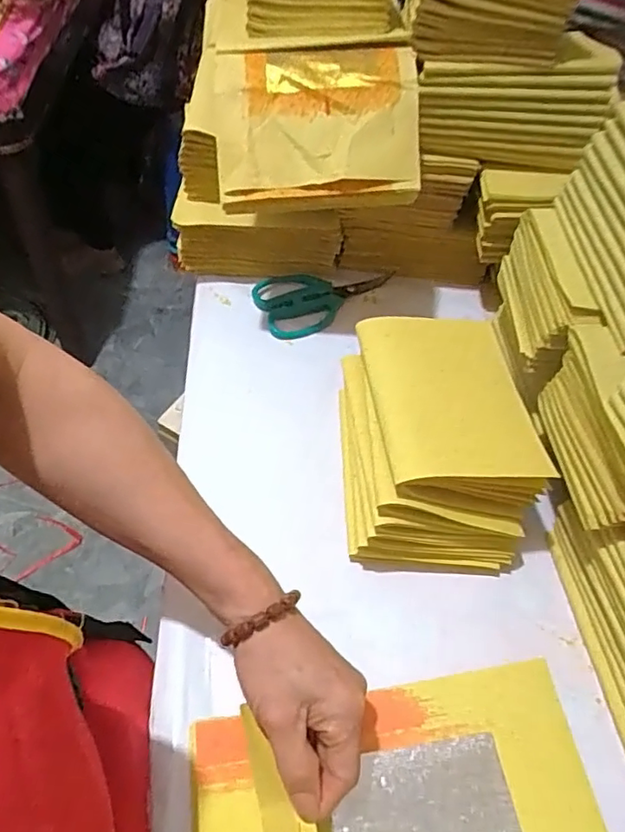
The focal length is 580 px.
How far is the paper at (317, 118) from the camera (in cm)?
46.3
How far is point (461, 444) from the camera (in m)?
0.390
